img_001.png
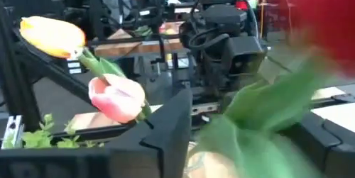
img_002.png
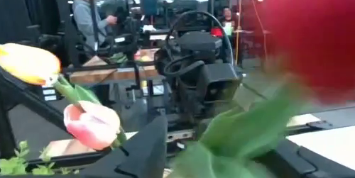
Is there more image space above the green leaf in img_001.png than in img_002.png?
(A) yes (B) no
B
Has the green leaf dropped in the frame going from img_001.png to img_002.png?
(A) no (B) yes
B
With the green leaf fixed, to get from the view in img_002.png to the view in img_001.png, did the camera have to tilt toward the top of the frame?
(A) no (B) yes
A
